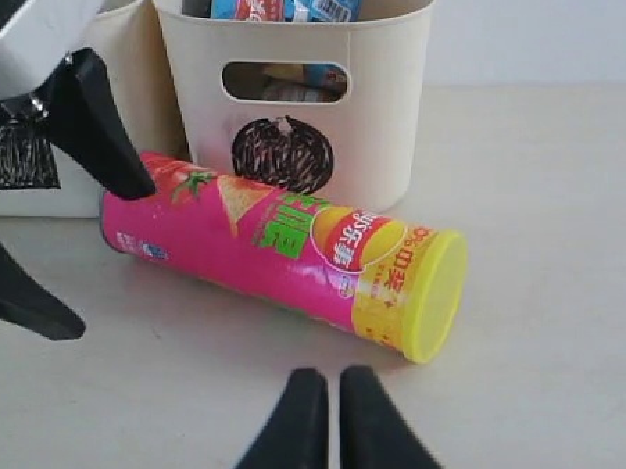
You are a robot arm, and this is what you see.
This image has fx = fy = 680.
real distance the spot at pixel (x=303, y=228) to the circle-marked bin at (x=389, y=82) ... 10.9 centimetres
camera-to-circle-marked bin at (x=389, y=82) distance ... 41.1 centimetres
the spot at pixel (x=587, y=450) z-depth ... 31.9 centimetres
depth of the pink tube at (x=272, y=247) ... 37.5 centimetres
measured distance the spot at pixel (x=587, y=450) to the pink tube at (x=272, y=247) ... 18.6 centimetres
